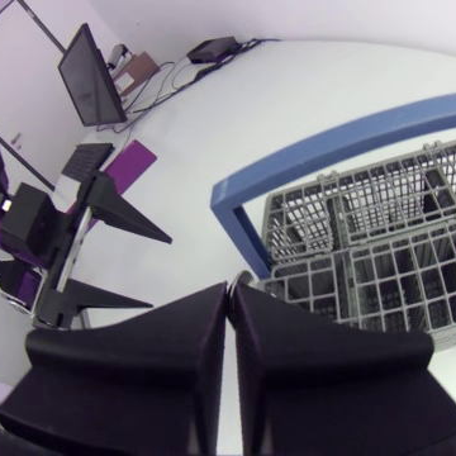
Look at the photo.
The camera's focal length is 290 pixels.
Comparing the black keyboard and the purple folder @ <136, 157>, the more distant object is the black keyboard.
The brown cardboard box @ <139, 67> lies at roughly 2.005m from the camera.
